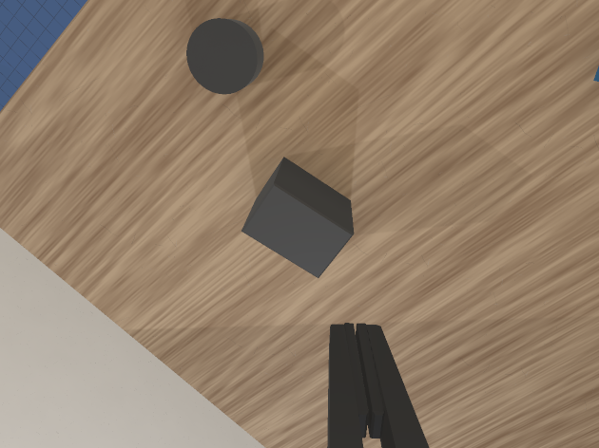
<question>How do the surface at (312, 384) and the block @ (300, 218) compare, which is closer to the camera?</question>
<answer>the block @ (300, 218)</answer>
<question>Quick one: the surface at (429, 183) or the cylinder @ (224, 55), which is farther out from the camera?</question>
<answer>the surface at (429, 183)</answer>
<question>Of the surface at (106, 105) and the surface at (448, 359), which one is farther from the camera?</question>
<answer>the surface at (448, 359)</answer>
